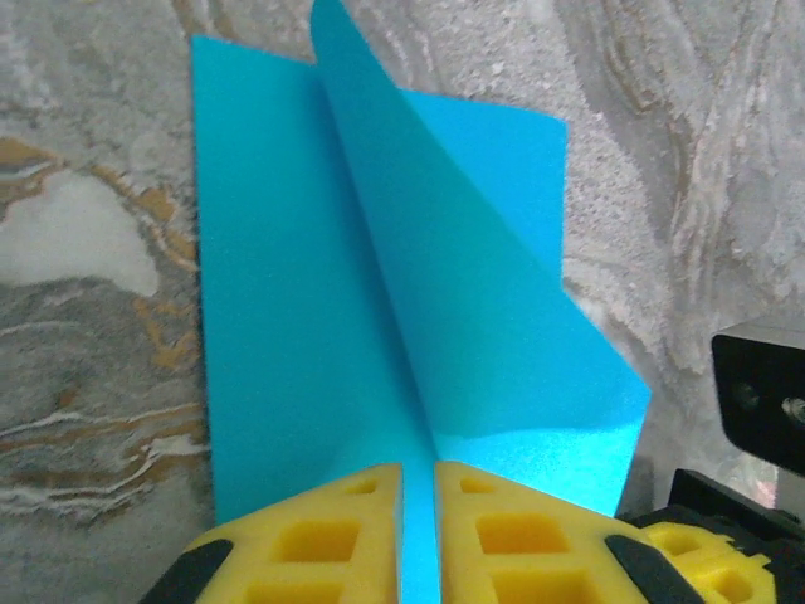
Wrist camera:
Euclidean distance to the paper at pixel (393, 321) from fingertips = 34 mm
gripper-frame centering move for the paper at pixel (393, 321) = 5 mm to the left, 23 mm up
